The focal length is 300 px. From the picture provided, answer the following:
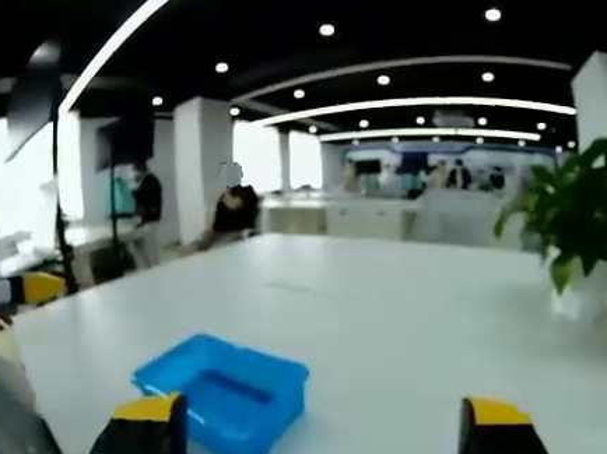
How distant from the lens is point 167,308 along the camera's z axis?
0.569 meters

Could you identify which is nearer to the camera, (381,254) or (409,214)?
(381,254)

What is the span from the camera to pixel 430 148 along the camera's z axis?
15.663ft

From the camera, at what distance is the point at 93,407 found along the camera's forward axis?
0.248 m

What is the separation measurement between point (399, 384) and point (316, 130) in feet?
18.415

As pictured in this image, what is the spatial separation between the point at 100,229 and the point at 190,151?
6.105 ft

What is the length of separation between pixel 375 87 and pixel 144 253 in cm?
386.3

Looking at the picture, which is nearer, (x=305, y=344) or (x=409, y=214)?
(x=305, y=344)

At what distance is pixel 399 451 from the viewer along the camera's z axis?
20.3cm

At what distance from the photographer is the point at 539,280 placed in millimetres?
592

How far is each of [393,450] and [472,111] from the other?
561.3 cm

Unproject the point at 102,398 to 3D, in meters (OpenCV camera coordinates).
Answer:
(-0.264, 0.210, 0.268)

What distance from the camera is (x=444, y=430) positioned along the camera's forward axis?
21.8cm

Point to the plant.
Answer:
(596, 213)

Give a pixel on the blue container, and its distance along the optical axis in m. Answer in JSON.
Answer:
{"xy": [225, 393], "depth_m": 0.303}

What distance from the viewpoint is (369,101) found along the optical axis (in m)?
4.479

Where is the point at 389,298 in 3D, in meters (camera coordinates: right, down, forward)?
(0.176, 0.145, 0.578)

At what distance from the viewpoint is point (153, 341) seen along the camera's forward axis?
1.401 feet

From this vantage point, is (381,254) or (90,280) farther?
(90,280)
